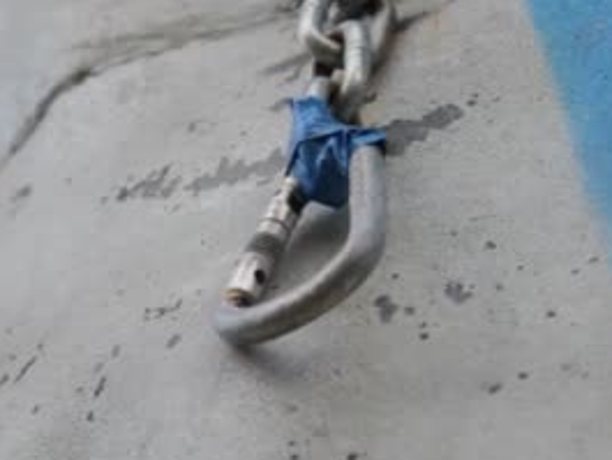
How wide should I open the fingers to get around the blue tape on carabiner at (324, 151)? I need it in cm. Leave out the unit. 4.0
